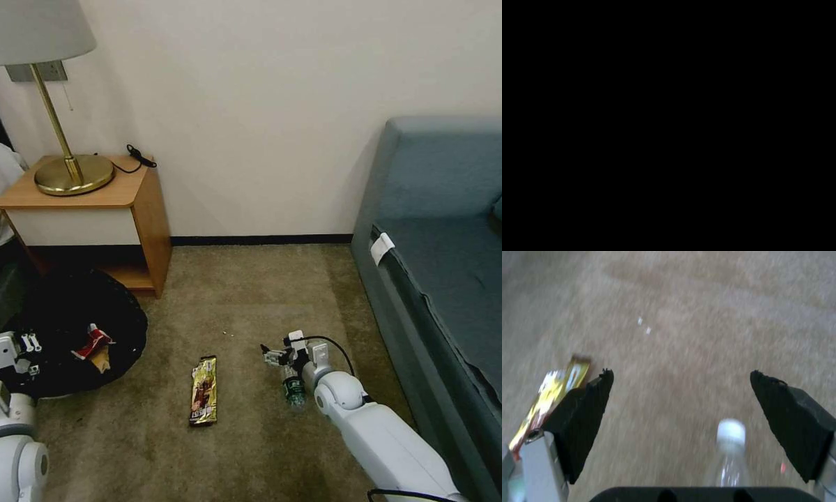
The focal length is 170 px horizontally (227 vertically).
The spot at pixel (756, 280) is how far from the camera? (Unit: mm) Digits only.
=> 355
Say how far the spot at pixel (691, 443) is from the spot at pixel (813, 352). (Unit: mm) Digits only.
=> 226
What is the depth value of the spot at pixel (716, 375)? (Unit: mm) Digits only.
=> 270
I'm trying to figure out if the spot at pixel (753, 292) or the spot at pixel (723, 395) is closer to the camera. Which?
=> spot at pixel (723, 395)
Need depth of the spot at pixel (691, 443) from the camera. (Unit: mm) Digits only.
=> 231
Is the spot at pixel (554, 398) nearer than 400 mm to the camera or not?
=> Yes.
